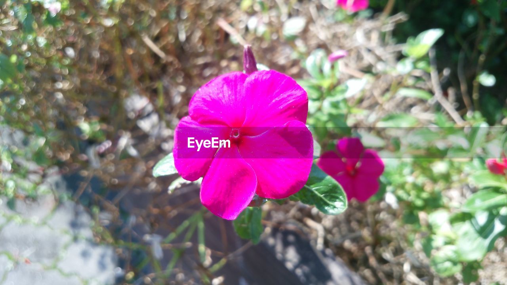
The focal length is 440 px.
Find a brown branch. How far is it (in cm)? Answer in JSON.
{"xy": [439, 90], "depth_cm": 28.5}
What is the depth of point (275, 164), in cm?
12.4
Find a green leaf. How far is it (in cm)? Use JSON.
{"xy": [323, 192], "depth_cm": 14.3}
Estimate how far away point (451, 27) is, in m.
0.369
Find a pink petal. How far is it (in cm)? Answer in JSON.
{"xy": [280, 159], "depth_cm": 12.3}
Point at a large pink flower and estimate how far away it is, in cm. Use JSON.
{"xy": [250, 137], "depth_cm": 12.7}
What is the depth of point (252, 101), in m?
0.125
